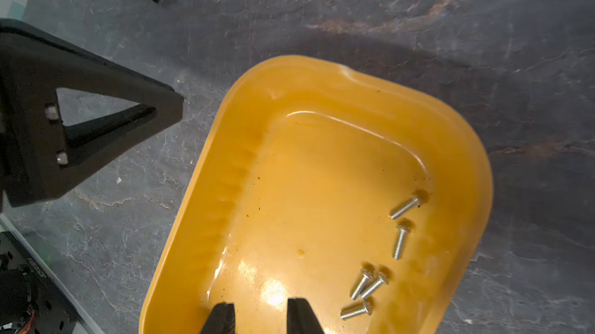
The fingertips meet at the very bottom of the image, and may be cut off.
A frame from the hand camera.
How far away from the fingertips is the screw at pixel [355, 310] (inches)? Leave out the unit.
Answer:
5.6
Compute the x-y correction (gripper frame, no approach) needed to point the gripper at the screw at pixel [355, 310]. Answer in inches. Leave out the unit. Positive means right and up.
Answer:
2.8, -3.7
